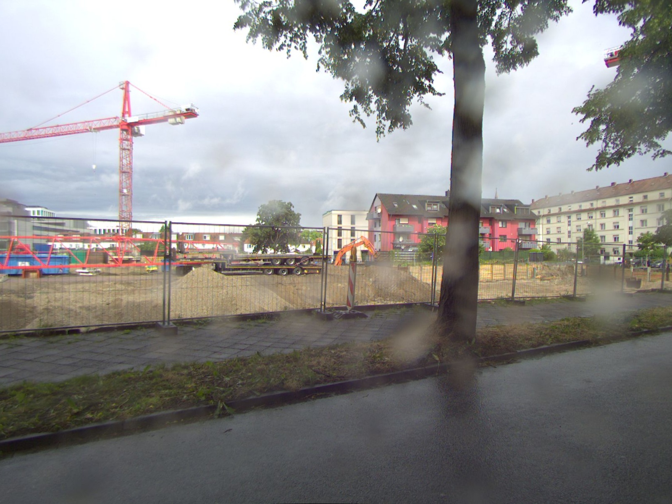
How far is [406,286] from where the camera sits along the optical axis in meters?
39.3

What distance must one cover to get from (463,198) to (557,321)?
451cm

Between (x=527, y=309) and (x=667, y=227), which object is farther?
(x=667, y=227)

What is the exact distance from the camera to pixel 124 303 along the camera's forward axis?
18.6m

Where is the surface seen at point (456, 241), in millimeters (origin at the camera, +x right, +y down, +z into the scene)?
(1971, -163, 6857)

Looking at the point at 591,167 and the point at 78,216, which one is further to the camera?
the point at 591,167

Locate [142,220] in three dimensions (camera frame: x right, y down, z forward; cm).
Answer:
(-350, -55, 736)

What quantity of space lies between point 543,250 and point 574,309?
7372cm

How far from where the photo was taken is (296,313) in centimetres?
934

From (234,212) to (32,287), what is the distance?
1569 cm

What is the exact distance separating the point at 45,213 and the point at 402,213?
75.5 meters

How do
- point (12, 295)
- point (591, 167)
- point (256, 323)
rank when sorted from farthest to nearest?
point (12, 295) > point (591, 167) > point (256, 323)

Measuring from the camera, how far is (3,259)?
1135 inches

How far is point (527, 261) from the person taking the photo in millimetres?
71682

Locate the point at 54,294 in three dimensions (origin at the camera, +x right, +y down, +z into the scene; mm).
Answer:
(-13521, 1948, 19439)

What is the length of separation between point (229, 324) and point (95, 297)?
48.7 ft

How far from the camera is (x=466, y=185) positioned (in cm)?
679

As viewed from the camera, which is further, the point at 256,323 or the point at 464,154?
the point at 256,323

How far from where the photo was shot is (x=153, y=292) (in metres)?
19.7

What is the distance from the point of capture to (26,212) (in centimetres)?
635

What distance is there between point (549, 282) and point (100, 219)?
2264 inches

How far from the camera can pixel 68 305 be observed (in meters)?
18.1

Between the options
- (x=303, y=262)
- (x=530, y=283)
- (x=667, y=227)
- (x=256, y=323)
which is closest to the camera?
(x=256, y=323)
